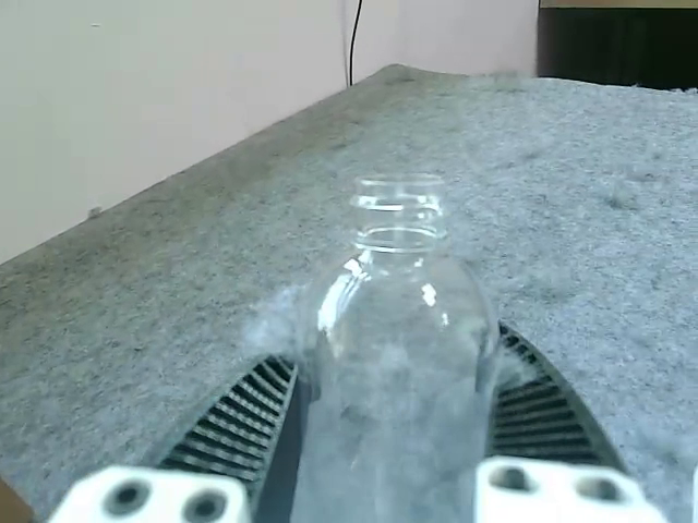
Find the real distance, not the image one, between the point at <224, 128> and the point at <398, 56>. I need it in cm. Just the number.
33.7
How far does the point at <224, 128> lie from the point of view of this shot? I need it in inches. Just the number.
22.0
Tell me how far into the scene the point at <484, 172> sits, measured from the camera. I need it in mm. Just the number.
433
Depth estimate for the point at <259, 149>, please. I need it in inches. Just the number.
21.6
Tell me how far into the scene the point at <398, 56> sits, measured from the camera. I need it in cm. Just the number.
75.7
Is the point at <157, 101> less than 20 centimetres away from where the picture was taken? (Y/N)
N
